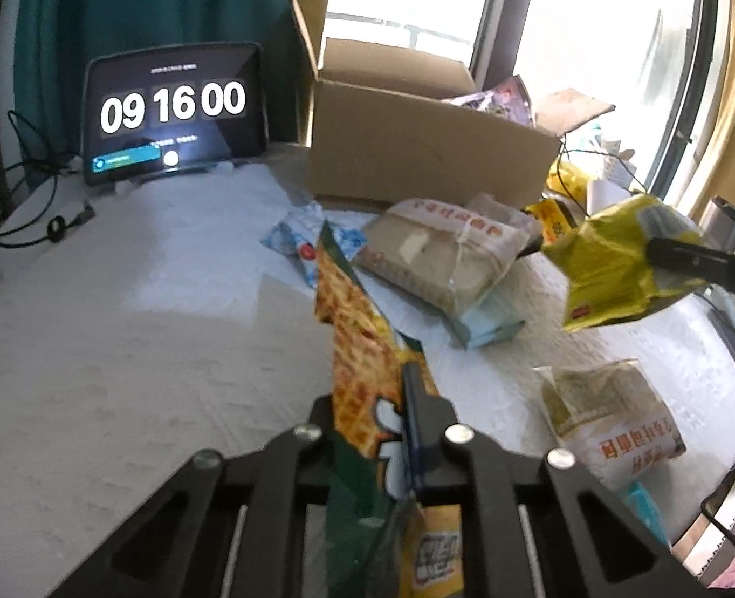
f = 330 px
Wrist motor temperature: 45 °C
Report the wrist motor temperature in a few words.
45 °C
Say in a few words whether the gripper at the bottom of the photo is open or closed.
closed on a bag
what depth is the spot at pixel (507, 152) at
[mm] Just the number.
293
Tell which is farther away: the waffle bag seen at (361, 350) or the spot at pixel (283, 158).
spot at pixel (283, 158)
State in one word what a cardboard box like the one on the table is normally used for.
storage
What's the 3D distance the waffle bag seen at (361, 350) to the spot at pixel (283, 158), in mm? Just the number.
386
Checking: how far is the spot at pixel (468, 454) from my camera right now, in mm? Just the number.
71
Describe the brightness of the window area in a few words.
very bright, overexposed
